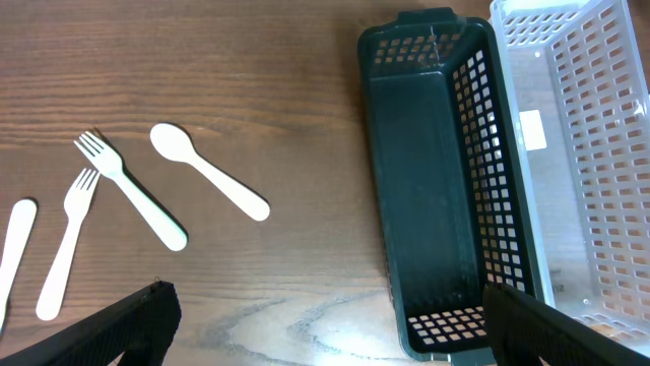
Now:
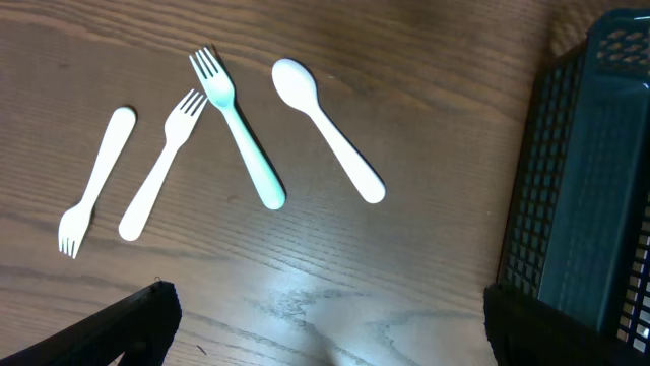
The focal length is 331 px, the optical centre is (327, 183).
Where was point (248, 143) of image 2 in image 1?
[143, 200]
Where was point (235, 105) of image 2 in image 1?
[124, 171]
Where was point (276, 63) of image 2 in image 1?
[153, 129]
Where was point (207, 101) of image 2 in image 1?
[100, 174]
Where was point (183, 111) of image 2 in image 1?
[79, 188]
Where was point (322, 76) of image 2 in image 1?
[193, 129]
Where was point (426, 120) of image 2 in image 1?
[286, 141]
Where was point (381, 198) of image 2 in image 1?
[268, 214]
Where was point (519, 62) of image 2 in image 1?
[345, 79]
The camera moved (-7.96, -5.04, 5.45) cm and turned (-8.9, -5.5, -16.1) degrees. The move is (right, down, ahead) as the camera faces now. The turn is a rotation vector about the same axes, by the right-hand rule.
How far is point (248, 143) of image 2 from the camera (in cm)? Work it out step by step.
In image 1: (143, 200)
Lens distortion: small
Without the rotation = (143, 200) rotated by (8.9, 5.5, 16.1) degrees = (189, 104)
Shift in x = 189 - 248 = -59 px
Pixels from centre = 189 - 327 = -138 px
Depth = (focal length * move right - pixels from centre * move ahead) / shift = (331 * (-7.96) - (-138) * 5.45) / (-59) = (-2634.76 - (-752.1)) / (-59) = -1882.66 / (-59) = 31.9 cm
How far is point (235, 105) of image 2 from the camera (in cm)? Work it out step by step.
In image 1: (124, 171)
Lens distortion: small
Without the rotation = (124, 171) rotated by (8.9, 5.5, 16.1) degrees = (178, 71)
Shift in x = 178 - 235 = -57 px
Pixels from centre = 178 - 327 = -149 px
Depth = (focal length * move right - pixels from centre * move ahead) / shift = (331 * (-7.96) - (-149) * 5.45) / (-57) = (-2634.76 - (-812.05)) / (-57) = -1822.71 / (-57) = 32.0 cm
